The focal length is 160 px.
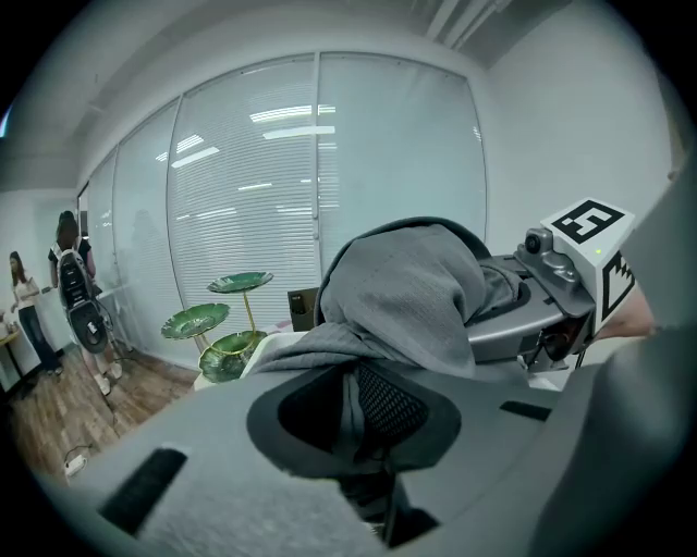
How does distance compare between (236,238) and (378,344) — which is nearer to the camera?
(378,344)

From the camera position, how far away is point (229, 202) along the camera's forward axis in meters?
0.784

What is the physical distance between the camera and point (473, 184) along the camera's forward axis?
815 mm

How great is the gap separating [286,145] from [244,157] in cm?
26.1

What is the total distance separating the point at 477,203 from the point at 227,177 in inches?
60.98

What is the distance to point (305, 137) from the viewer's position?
2.360 feet

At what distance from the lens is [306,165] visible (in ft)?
2.503

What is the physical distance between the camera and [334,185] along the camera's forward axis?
31.57 inches

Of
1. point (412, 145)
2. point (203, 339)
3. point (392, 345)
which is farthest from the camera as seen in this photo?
point (412, 145)

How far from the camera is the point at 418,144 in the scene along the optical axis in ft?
2.467

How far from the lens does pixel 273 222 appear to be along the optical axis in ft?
2.733

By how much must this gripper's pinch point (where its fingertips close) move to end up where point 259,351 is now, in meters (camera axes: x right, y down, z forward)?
(-0.140, 0.058, 0.104)

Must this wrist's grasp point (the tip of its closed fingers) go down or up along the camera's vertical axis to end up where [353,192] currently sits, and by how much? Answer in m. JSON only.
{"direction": "up", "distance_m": 0.508}

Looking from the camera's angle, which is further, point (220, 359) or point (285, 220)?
point (285, 220)

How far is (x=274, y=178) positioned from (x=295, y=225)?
28.9 centimetres

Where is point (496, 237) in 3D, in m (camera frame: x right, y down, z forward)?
(1.004, -0.270, 0.885)

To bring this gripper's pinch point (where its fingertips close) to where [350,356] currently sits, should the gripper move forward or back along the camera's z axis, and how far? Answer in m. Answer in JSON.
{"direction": "back", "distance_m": 0.021}

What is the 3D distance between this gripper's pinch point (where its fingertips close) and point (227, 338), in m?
0.595

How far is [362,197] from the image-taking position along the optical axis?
825 millimetres

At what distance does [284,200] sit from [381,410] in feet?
3.123

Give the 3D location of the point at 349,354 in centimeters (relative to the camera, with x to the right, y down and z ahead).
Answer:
(0.0, 4.4, 8.9)

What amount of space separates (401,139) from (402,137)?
17 mm

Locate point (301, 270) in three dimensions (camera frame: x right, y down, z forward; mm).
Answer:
(-272, -38, 909)

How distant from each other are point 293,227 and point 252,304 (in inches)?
21.70

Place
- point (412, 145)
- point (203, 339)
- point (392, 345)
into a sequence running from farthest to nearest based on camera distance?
1. point (412, 145)
2. point (203, 339)
3. point (392, 345)

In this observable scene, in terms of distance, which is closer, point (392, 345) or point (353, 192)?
point (392, 345)

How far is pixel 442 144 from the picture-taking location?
750 mm
